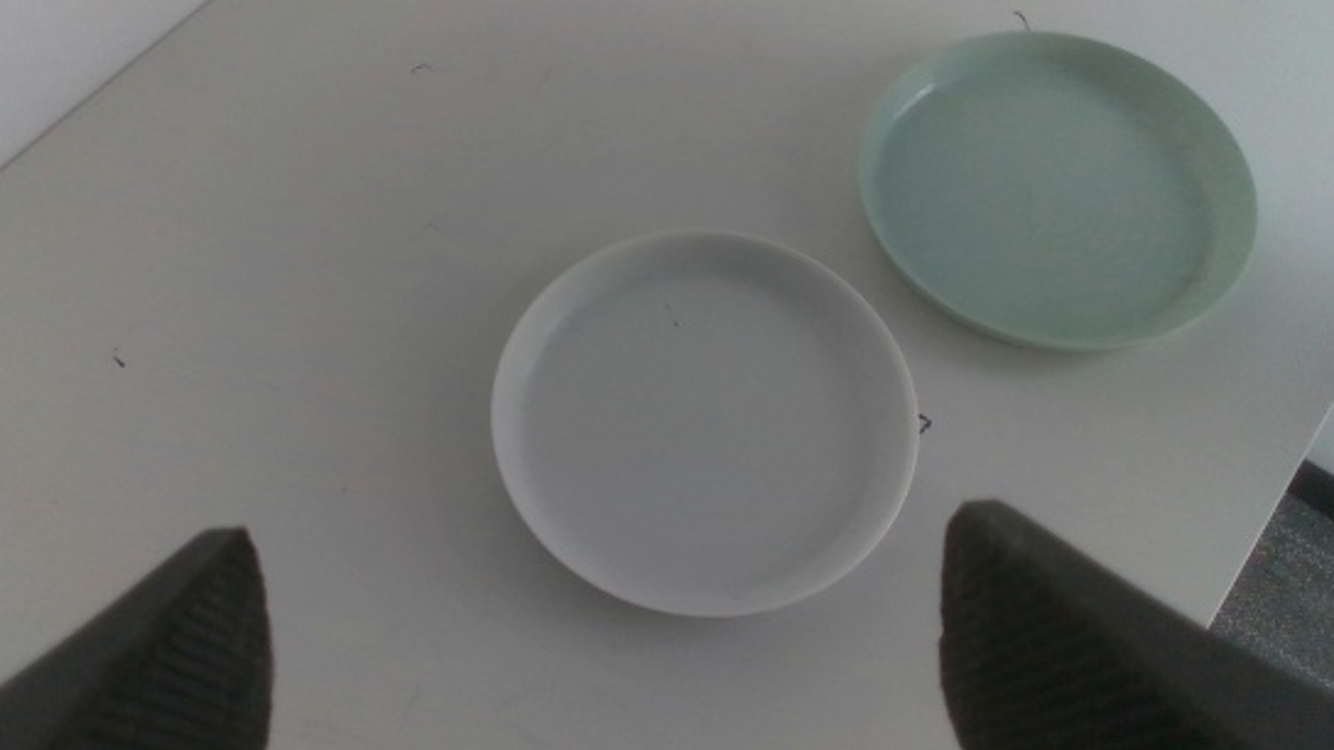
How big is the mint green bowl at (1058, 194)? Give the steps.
Physical size ≈ 18.5 cm
Edge pixels: (861, 191), (1254, 191)
Apparent size = 1254 − 861 = 393 px
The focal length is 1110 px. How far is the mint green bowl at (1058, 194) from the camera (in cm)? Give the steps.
Distance from the camera = focal length × physical size / apparent size = 1110 × 18.5 / 393 = 52.3 cm
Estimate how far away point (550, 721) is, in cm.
45.3
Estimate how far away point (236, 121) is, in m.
0.634
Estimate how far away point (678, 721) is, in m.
0.449
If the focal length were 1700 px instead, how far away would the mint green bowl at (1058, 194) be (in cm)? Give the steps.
Distance from the camera = focal length × physical size / apparent size = 1700 × 18.5 / 393 = 80.0 cm
